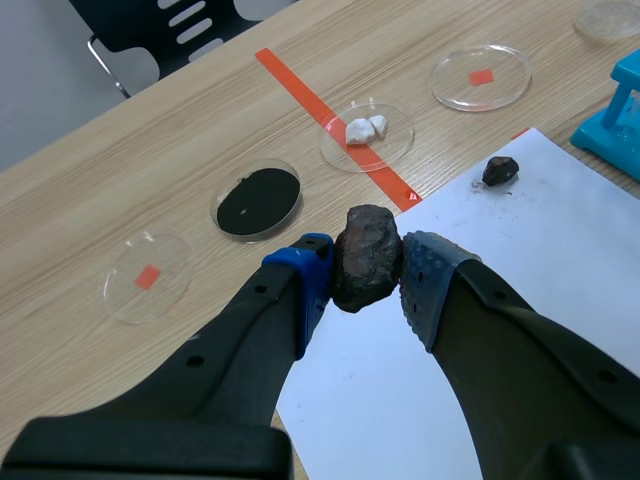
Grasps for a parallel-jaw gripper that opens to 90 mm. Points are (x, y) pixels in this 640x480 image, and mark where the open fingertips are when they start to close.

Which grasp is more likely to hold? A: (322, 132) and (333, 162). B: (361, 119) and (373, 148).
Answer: B

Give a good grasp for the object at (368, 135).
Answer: [[358, 157], [372, 110]]

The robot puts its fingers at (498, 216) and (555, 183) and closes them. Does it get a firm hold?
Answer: No

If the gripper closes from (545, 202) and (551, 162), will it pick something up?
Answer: No

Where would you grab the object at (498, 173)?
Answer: [[471, 165], [531, 184]]

